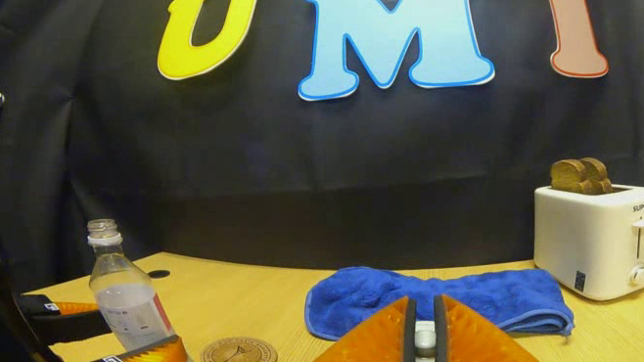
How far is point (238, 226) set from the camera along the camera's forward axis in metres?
0.677

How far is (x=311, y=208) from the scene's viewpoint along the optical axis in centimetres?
61.3

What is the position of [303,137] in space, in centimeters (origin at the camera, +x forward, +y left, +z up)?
(60.4, 3.7, 9.4)

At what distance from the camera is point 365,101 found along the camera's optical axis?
1.835ft

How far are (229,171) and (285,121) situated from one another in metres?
0.176

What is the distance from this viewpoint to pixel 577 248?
0.965ft

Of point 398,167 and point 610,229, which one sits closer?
point 610,229

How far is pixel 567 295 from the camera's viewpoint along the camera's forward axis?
302 millimetres

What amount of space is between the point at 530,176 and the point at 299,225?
18.15 inches

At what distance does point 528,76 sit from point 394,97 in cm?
26.4

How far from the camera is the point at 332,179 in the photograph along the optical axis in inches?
23.32

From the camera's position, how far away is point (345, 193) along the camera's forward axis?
0.587 metres

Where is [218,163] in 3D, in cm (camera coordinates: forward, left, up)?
(67.2, 23.3, 3.9)

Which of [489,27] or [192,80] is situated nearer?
[489,27]

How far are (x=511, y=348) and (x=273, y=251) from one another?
61.2cm

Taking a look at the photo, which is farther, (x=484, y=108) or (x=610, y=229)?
(x=484, y=108)

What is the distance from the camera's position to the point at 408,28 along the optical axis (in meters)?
0.526

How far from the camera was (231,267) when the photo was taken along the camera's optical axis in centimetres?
67.9

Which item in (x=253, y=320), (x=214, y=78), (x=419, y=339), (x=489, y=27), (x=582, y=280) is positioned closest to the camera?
(x=419, y=339)

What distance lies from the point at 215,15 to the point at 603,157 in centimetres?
96.9

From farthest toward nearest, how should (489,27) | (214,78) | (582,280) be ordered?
(214,78)
(489,27)
(582,280)

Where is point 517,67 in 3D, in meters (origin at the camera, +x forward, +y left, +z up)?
(0.466, -0.353, 0.246)

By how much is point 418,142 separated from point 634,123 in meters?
0.483
